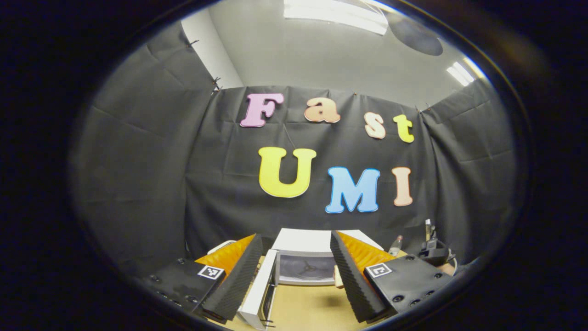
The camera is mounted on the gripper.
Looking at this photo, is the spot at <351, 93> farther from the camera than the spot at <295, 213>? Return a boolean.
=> true
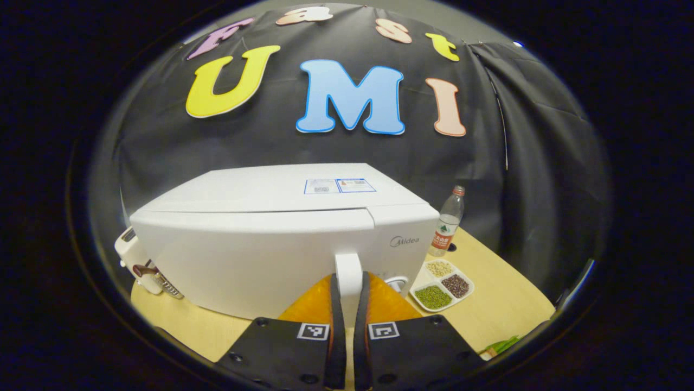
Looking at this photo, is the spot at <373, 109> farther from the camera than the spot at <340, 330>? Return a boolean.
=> true
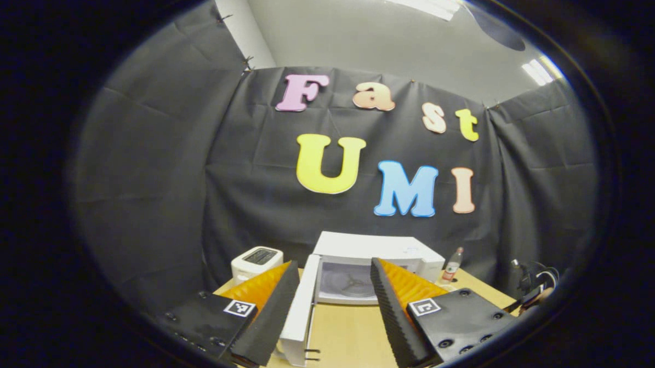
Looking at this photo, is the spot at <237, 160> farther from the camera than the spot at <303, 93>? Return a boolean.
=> false
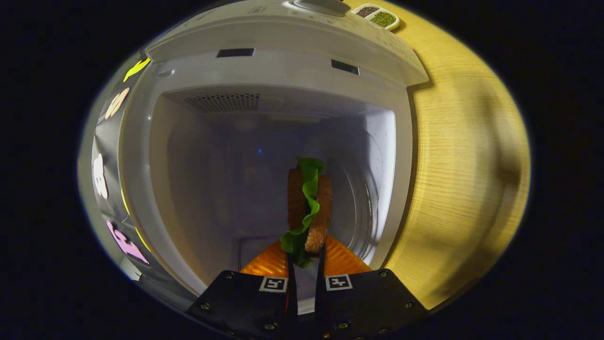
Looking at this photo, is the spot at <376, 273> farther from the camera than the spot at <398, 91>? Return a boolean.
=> false
